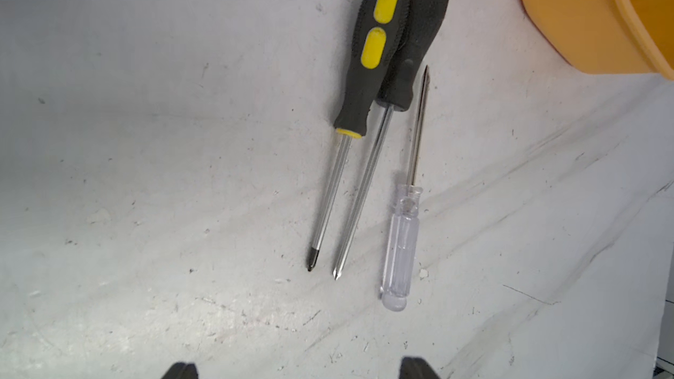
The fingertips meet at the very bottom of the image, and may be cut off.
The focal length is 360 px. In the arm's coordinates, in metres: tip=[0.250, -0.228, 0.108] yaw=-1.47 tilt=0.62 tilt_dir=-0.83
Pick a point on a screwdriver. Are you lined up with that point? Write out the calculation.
Screwdriver: at (387, 1)
Where the gripper would land, going straight down: (192, 260)
Error right in the picture ~ 0.094 m
Error up in the picture ~ 0.119 m
Picture right, in the arm's axes = (cos(yaw), sin(yaw)) = (cos(-1.47), sin(-1.47)) = (0.101, -0.995)
Picture up, in the arm's axes = (-sin(yaw), cos(yaw)) = (0.995, 0.101)
Move = error right * picture right + error up * picture up = 0.094 * (0.101, -0.995) + 0.119 * (0.995, 0.101) = (0.128, -0.082) m
New position = tip + move = (0.250, -0.228) + (0.128, -0.082) = (0.378, -0.310) m
Length of the move = sqrt(0.128**2 + (-0.082)**2) = 0.152 m
Lined up (within 0.02 m)? 0.152 >= 0.02, so no
